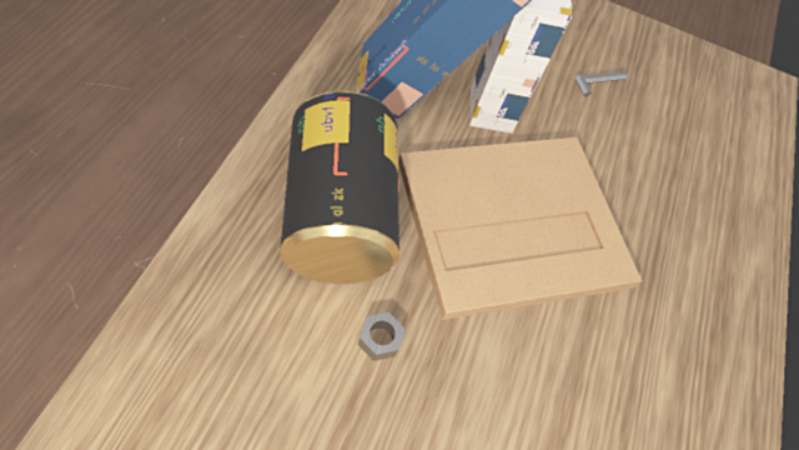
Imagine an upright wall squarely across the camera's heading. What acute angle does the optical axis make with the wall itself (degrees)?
32°
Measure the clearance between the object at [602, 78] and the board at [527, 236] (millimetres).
60 millimeters
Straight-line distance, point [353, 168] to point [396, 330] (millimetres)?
106 millimeters
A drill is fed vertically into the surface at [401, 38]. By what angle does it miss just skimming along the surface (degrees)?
25°
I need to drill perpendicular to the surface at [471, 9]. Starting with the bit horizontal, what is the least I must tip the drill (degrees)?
0°
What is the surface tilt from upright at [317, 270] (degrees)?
0°
